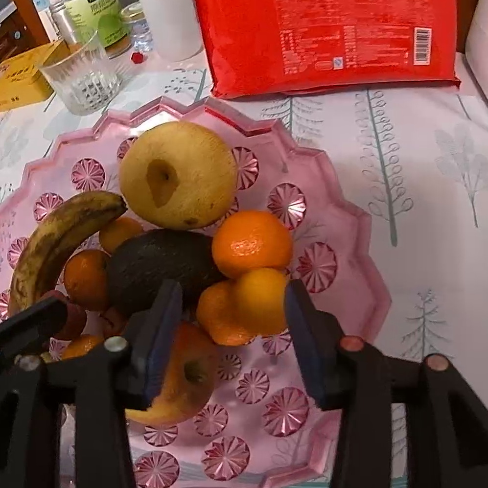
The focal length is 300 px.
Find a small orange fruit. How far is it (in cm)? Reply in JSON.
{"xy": [251, 239], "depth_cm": 15.7}
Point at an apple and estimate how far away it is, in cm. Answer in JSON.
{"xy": [188, 381], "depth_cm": 13.3}
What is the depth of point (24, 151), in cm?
31.8
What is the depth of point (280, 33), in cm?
22.5
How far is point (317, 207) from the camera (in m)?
0.17
